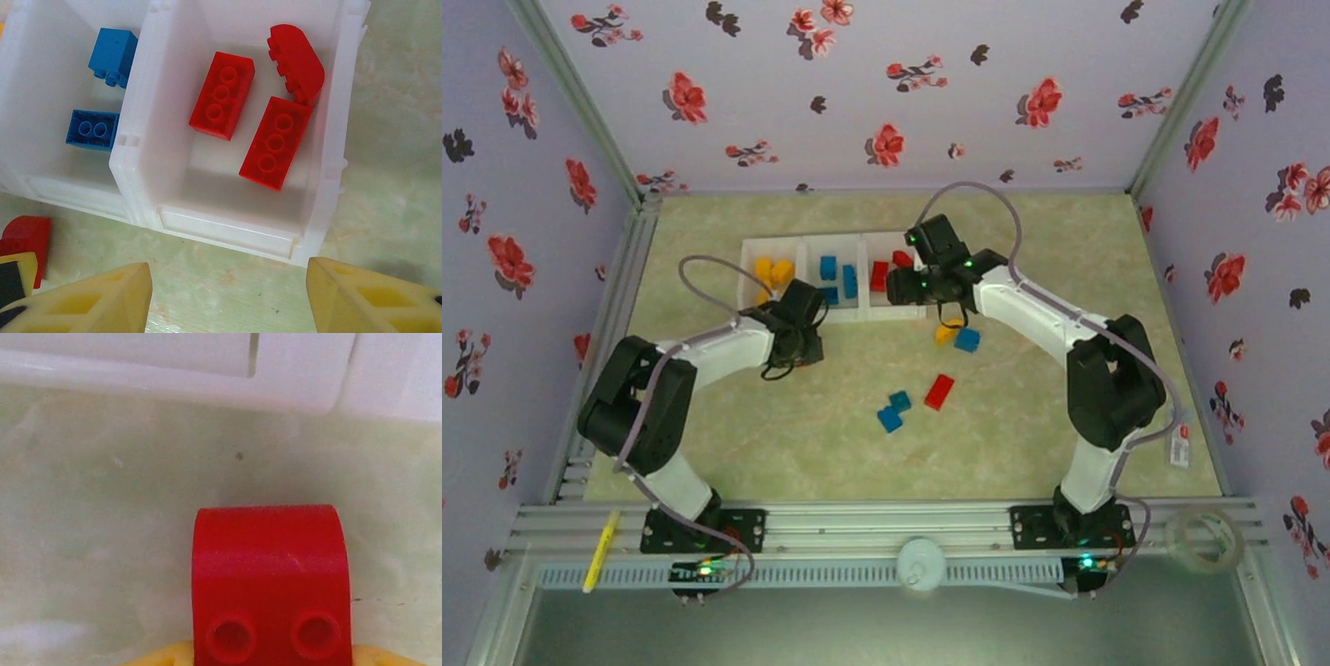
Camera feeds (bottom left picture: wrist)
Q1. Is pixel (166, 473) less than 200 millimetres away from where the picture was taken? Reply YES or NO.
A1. YES

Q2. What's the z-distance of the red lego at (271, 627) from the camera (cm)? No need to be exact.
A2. Approx. 8 centimetres

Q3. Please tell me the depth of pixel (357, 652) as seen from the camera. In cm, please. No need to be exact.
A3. Approx. 8 centimetres

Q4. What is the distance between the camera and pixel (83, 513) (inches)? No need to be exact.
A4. Approx. 4 inches

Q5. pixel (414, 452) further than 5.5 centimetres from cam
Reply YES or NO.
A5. YES

